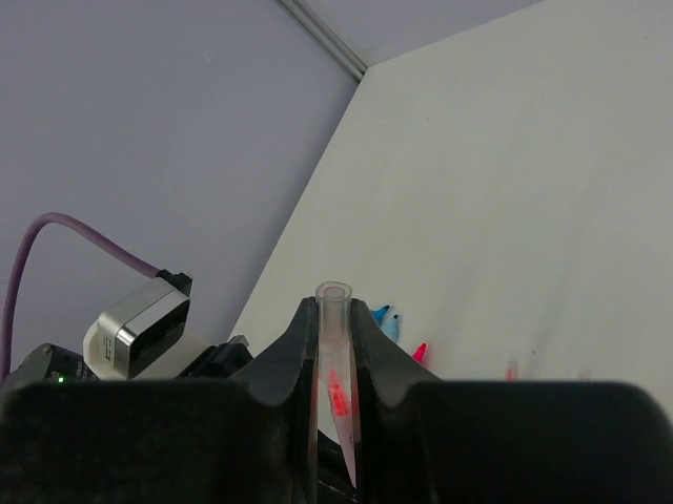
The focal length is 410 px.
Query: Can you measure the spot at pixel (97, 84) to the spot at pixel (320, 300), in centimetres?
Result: Roughly 68 centimetres.
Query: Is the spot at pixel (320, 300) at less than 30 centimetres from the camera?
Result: Yes.
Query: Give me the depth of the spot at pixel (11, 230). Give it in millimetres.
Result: Roughly 594 millimetres.
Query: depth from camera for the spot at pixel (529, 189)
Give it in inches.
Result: Roughly 18 inches.
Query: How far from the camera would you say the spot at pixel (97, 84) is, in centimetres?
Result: Roughly 63 centimetres.
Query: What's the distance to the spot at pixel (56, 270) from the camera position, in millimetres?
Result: Roughly 632 millimetres.
